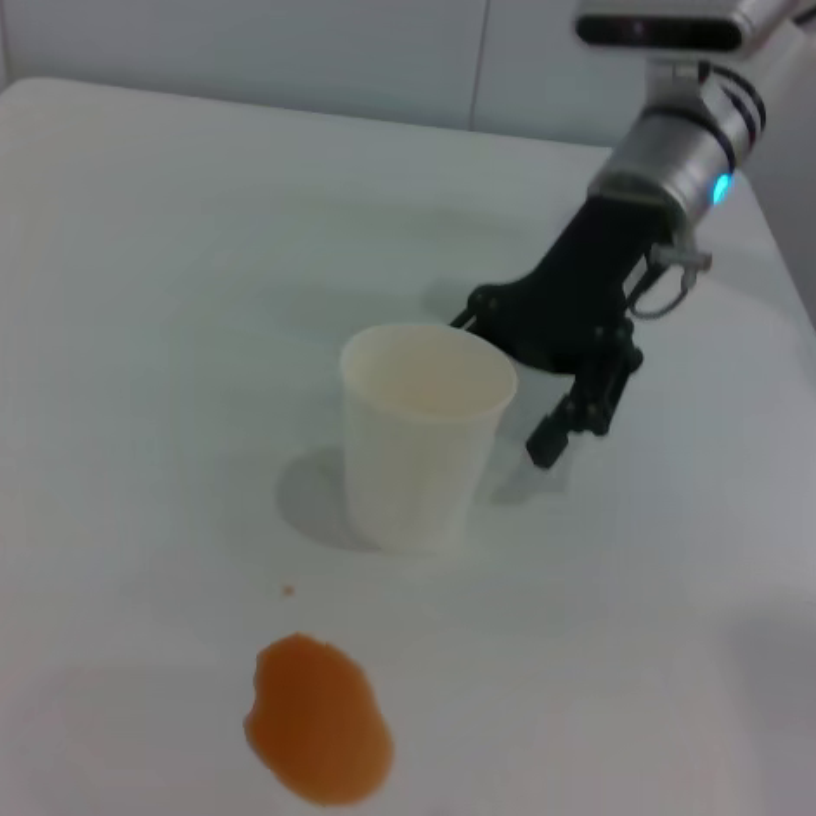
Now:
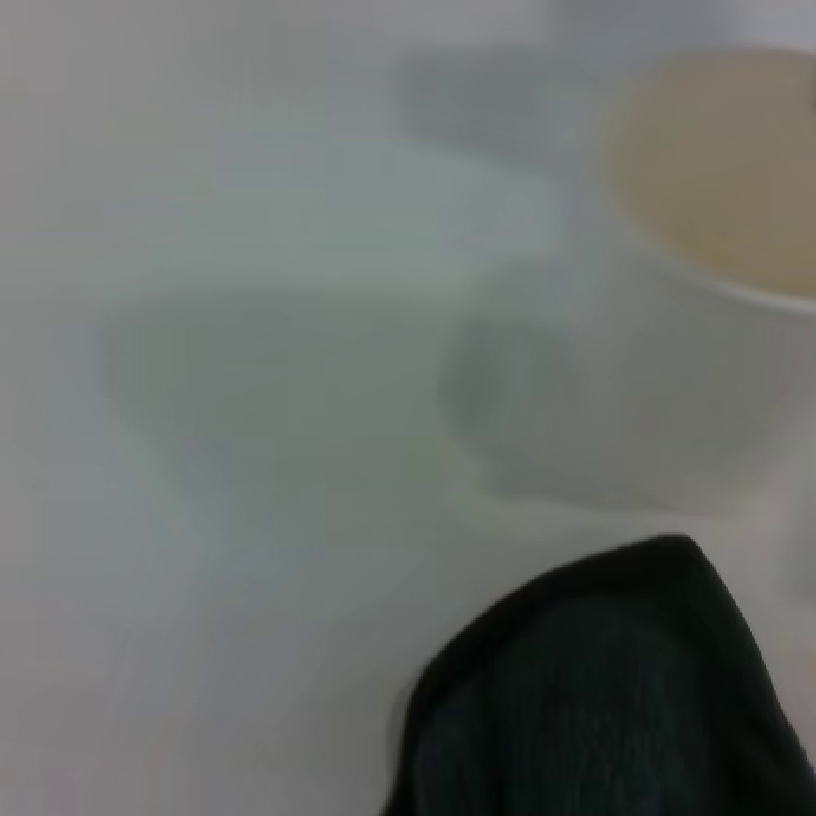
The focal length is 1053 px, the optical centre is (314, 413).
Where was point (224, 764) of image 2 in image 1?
[122, 661]
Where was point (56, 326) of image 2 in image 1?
[37, 459]
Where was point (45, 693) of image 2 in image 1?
[25, 628]
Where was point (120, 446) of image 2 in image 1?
[72, 517]
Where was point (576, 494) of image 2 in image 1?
[324, 549]
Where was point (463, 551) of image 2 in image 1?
[260, 572]
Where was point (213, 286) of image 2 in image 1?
[131, 443]
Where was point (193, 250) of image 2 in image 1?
[120, 425]
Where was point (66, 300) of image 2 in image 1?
[44, 446]
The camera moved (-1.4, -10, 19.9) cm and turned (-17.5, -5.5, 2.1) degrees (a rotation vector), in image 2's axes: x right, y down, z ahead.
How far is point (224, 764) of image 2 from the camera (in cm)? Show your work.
Same point in image 1: (122, 661)
Lens distortion: small
Corrected for the turn = (122, 661) rotated by (17.5, 5.5, -2.1) degrees = (232, 338)
Disparity in y = 338 - 764 = -426 px
Pixels from centre = 338 - 413 = -75 px
Depth = (focal length * move down - pixels from centre * move ahead) / disparity = (1053 * (-10) - (-75) * 19.9) / (-426) = (-10530 - (-1492.5)) / (-426) = -9037.5 / (-426) = 21.2 cm
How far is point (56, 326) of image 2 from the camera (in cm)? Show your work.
Same point in image 1: (37, 459)
Lens distortion: small
Corrected for the turn = (37, 459) rotated by (17.5, 5.5, -2.1) degrees = (132, 142)
Disparity in y = 142 - 326 = -184 px
Pixels from centre = 142 - 413 = -271 px
Depth = (focal length * move down - pixels from centre * move ahead) / disparity = (1053 * (-10) - (-271) * 19.9) / (-184) = (-10530 - (-5392.9)) / (-184) = -5137.1 / (-184) = 27.9 cm
